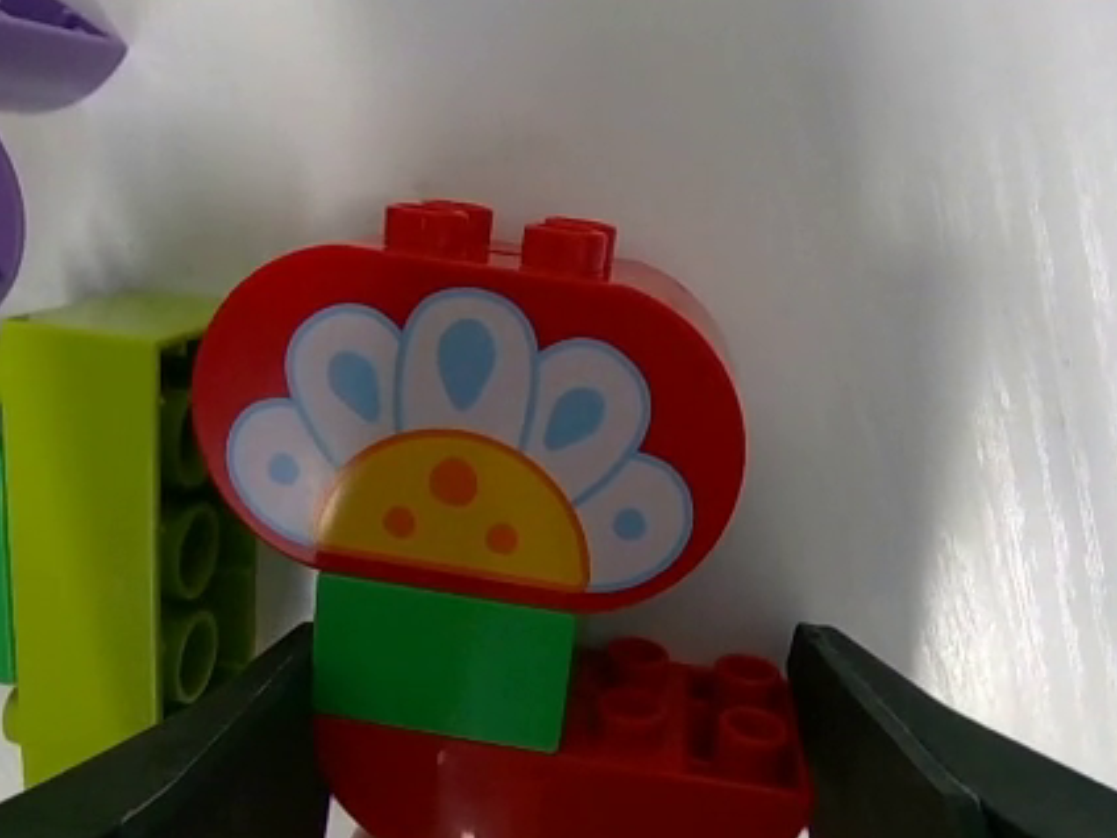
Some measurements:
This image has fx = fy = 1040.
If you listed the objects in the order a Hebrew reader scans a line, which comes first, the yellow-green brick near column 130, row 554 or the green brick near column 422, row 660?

the green brick

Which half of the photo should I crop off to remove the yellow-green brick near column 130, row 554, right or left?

left

